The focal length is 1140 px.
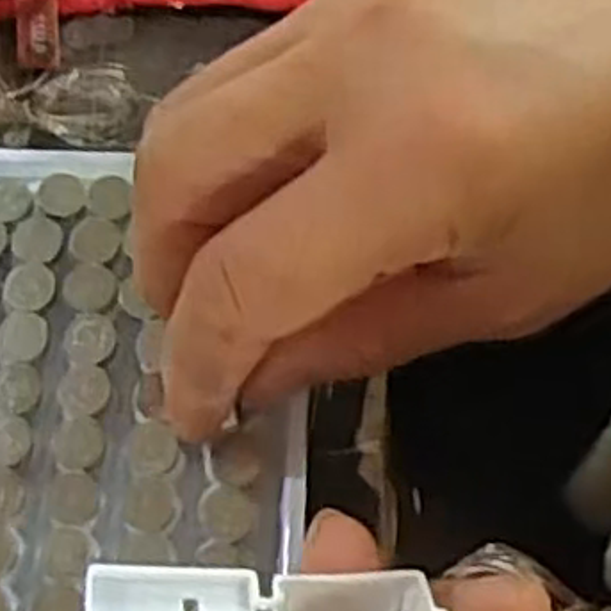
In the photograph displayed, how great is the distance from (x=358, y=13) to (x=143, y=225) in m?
0.055

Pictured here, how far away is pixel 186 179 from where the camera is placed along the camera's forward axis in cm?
20.2

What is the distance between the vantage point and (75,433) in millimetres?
236

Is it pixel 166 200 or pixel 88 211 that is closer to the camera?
pixel 166 200

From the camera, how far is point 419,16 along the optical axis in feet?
0.618

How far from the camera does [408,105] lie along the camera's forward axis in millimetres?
184

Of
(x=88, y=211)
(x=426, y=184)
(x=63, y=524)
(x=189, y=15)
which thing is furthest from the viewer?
(x=189, y=15)

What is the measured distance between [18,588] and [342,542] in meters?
0.081

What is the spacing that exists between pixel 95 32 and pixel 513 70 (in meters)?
0.146

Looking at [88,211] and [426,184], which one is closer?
[426,184]

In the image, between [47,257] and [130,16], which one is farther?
[130,16]

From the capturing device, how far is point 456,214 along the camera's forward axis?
0.613 ft

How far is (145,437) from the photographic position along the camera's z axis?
238mm

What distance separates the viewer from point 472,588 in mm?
187

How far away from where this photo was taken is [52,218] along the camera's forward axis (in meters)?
0.257

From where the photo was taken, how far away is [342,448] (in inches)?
10.14

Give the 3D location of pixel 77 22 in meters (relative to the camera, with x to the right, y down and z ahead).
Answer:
(-0.060, -0.075, 0.299)

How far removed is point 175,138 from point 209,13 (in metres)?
0.106

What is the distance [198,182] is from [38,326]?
0.065 metres

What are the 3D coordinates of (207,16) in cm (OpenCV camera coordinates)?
(-2.6, -7.6, 29.9)

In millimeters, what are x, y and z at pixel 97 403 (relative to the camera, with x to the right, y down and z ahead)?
(-44, 21, 239)

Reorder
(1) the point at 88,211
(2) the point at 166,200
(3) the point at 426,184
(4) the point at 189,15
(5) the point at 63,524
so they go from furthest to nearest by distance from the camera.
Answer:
(4) the point at 189,15
(1) the point at 88,211
(5) the point at 63,524
(2) the point at 166,200
(3) the point at 426,184
